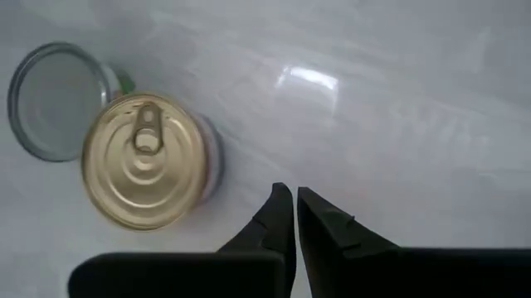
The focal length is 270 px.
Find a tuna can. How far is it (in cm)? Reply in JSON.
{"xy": [152, 158], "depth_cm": 16.9}
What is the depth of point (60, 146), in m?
0.21
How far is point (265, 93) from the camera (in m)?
0.20
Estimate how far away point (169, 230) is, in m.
0.21
